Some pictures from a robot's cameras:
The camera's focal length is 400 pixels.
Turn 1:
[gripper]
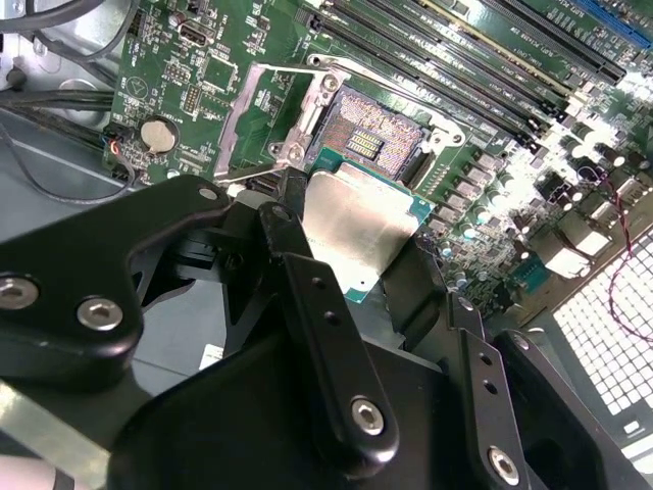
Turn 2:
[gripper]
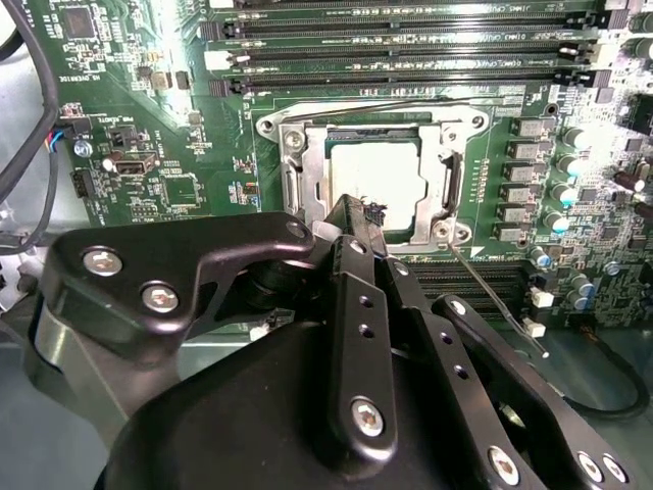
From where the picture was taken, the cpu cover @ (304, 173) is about 18.4 centimeters away.
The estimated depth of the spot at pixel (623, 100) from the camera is 17.4 centimeters.
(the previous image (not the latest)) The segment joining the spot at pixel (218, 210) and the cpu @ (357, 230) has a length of 5.8 centimeters.
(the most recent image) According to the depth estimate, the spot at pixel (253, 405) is 6.7 centimeters from the camera.
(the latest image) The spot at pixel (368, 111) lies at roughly 15.8 centimeters from the camera.
